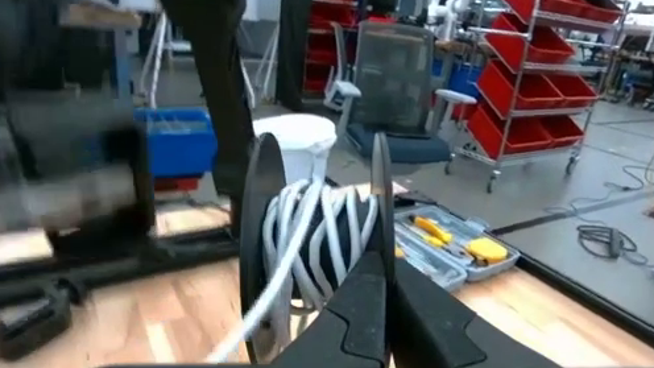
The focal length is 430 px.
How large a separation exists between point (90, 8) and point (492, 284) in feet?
6.718

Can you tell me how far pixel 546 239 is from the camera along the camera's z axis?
2500 mm

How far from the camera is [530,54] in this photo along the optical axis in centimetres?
289.8

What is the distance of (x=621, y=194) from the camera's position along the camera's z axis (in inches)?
131.89

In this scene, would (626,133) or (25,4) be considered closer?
(25,4)

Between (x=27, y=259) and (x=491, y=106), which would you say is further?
(x=491, y=106)

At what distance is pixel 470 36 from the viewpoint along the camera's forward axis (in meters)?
3.430

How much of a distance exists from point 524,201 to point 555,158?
4.510 ft

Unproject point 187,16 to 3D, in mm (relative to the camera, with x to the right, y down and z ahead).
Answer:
(-136, -164, 430)

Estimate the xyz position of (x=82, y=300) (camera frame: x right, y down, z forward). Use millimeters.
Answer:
(-282, 135, 498)

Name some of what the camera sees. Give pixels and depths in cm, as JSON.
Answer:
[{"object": "reel", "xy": [311, 247], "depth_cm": 11.7}]

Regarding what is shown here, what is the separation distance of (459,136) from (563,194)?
927 mm

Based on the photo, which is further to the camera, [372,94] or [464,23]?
[464,23]

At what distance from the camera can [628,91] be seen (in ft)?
17.811

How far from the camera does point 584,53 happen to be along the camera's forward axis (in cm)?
356.0

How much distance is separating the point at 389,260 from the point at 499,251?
629 mm

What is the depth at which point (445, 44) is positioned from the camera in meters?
3.344

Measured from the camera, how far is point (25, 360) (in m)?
0.427
